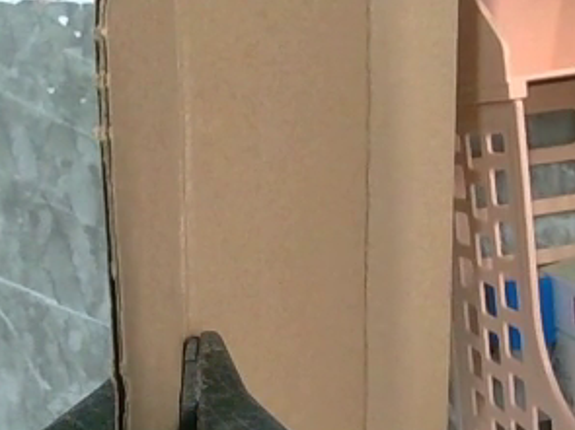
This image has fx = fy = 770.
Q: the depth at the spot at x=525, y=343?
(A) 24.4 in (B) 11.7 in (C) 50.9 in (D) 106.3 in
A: (B)
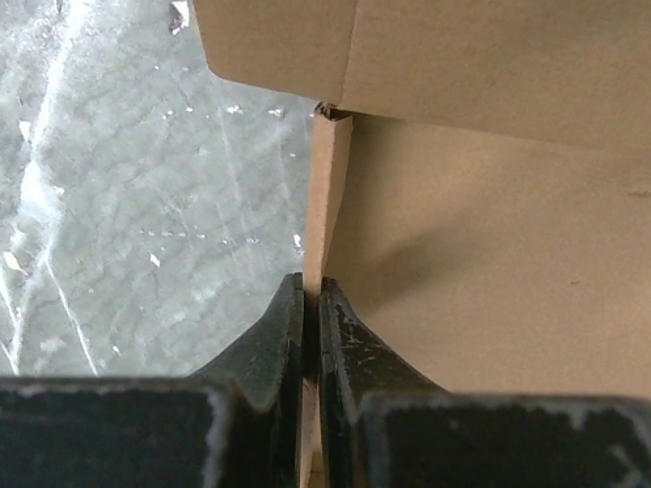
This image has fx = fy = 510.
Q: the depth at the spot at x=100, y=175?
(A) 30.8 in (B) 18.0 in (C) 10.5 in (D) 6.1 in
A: (D)
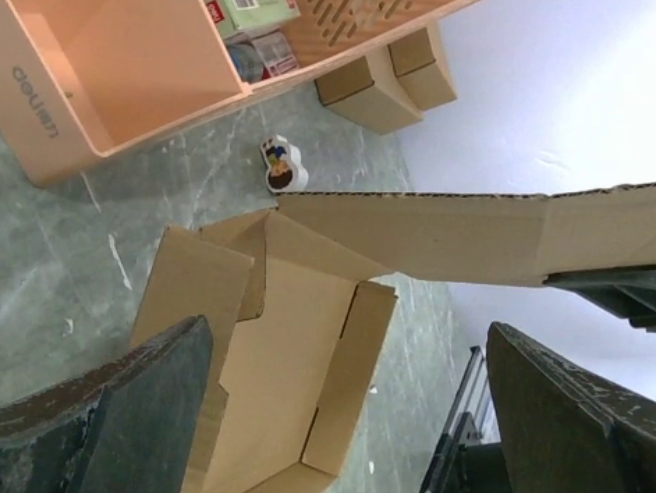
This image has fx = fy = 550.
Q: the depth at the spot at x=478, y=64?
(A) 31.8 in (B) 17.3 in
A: (A)
